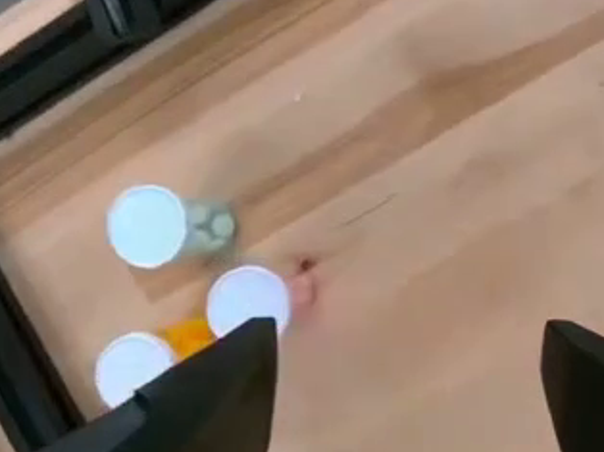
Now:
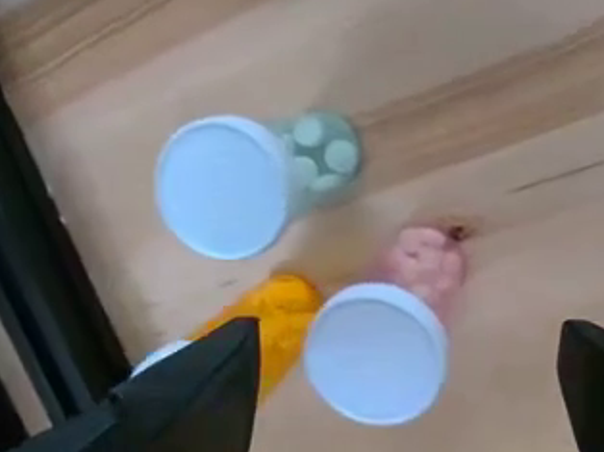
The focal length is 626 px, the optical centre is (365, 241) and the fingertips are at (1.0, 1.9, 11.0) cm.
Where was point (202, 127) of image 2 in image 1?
[136, 191]
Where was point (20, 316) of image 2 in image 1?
out of view
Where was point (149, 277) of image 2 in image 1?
[94, 343]
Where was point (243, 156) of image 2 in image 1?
[163, 206]
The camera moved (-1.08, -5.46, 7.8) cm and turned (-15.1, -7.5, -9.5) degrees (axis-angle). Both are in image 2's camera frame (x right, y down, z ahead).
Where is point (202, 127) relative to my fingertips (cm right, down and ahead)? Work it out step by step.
Match in image 1: (136, 191)
Lens distortion: small
Without the rotation = (136, 191) rotated by (15.1, 7.5, 9.5) degrees = (239, -9)
Disparity in y = -9 - 127 = -136 px
Pixels from centre = -9 - 241 = -250 px
Depth = (focal length × move down - pixels from centre × move ahead) / disparity = (626 × (-5.46) - (-250) × 7.8) / (-136) = (-3417.96 - (-1950)) / (-136) = -1467.96 / (-136) = 10.8 cm
Right of the camera = (x - centre x) × depth / focal length = (202 - 365) × 10.8 / 626 = -2.8 cm
Down from the camera = (y - centre y) × depth / focal length = (127 - 241) × 10.8 / 626 = -2.0 cm
Offset = (right, down, depth) - fingertips = (-2.8, -2.0, 10.8) - (1.0, 1.9, 11.0) = (-3.8, -3.9, -0.2) cm
Would the fingertips close on that exact spot? no
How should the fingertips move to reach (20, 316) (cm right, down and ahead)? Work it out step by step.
Match in image 1: out of view, so can't triangulate
Depth ≈ 18.1 cm
Right of the camera = (x - centre x) × depth / focal length = (20 - 365) × 18.1 / 626 = -10.0 cm
Down from the camera = (y - centre y) × depth / focal length = (316 - 241) × 18.1 / 626 = 2.2 cm
Offset = (right, down, depth) - fingertips = (-10.0, 2.2, 18.1) - (1.0, 1.9, 11.0) = (-11.0, 0.3, 7.1) cm
Would the fingertips close on that exact spot? no
